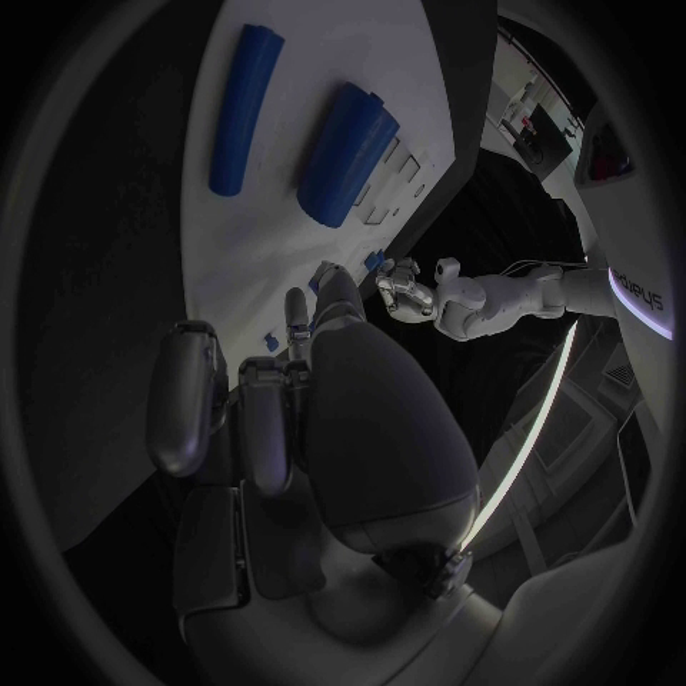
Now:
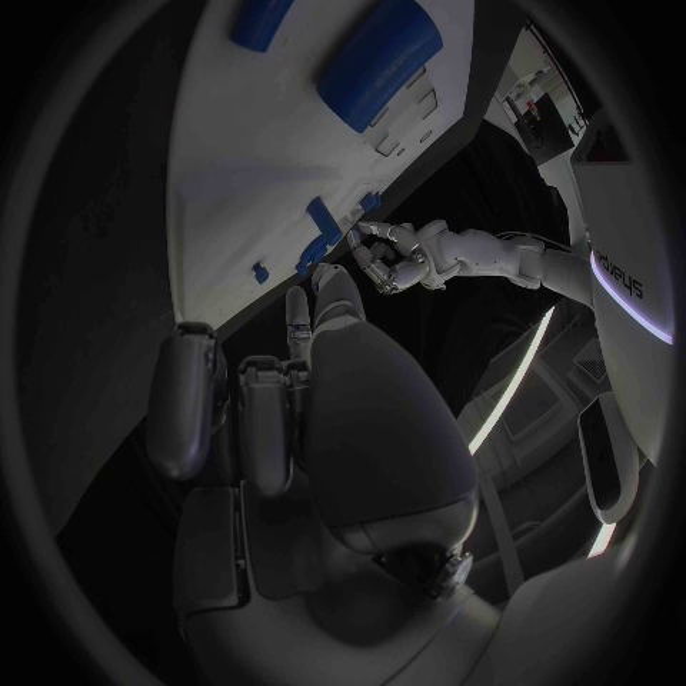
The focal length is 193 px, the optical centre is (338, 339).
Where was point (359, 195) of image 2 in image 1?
[361, 257]
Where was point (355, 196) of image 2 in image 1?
[357, 259]
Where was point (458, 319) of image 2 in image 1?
[478, 355]
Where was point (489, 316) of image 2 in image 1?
[510, 347]
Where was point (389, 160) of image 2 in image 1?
[384, 224]
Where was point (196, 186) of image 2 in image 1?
[209, 288]
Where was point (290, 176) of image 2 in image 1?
[288, 264]
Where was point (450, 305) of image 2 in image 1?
[470, 342]
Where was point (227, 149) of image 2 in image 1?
[231, 256]
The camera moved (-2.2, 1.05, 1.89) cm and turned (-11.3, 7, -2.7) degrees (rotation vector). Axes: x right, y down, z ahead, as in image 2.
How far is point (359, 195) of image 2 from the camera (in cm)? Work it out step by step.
Same point in image 1: (361, 257)
Lens distortion: too large to triangulate
Depth by eye ≈ 25.8 cm
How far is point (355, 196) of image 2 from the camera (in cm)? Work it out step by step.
Same point in image 1: (357, 259)
Lens distortion: too large to triangulate
Depth by eye ≈ 25.3 cm
